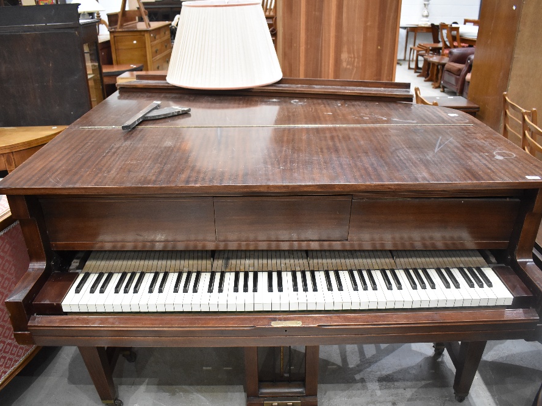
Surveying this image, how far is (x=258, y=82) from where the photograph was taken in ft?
6.90

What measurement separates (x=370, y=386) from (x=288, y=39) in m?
2.21

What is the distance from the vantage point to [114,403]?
6.79 ft

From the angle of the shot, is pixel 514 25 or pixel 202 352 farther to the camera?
pixel 514 25

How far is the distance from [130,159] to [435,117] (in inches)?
54.5

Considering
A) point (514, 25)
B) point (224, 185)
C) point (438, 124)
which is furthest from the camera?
point (514, 25)

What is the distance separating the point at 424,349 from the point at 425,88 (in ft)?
23.1

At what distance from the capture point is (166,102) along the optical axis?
2.32m

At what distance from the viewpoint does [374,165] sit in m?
1.57

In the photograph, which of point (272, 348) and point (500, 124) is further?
point (500, 124)

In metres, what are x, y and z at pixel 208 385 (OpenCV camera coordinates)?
(-0.31, 0.91, 2.21)

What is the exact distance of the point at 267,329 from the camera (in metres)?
1.54

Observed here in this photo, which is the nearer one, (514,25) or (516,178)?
(516,178)

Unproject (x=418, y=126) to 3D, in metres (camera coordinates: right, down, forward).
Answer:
(0.65, -0.34, 1.97)

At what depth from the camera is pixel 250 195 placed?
150cm

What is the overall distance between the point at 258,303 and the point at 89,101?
245 centimetres

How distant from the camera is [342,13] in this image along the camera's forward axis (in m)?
2.87

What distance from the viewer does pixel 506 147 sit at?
1748mm

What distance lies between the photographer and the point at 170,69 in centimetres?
222

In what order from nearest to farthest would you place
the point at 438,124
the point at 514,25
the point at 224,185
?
the point at 224,185 → the point at 438,124 → the point at 514,25

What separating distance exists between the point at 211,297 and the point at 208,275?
113 millimetres

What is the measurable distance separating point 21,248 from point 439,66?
27.5 ft

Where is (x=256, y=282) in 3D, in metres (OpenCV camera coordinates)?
(-0.05, 0.29, 1.62)
